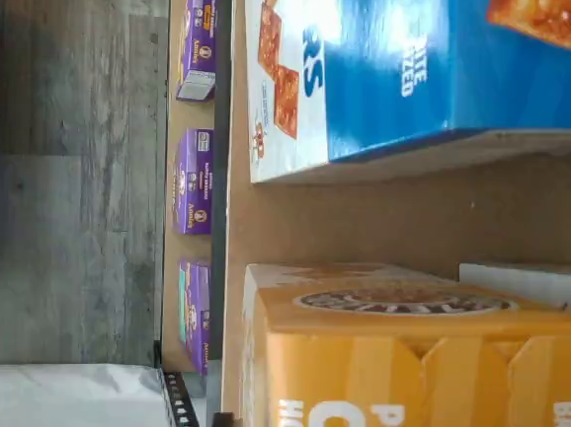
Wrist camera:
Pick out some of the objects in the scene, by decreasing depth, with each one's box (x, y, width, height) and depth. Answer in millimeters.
1. purple snack box: [186, 261, 24, 114], 780 mm
2. purple snack box: [172, 128, 41, 107], 776 mm
3. white box: [459, 263, 112, 47], 271 mm

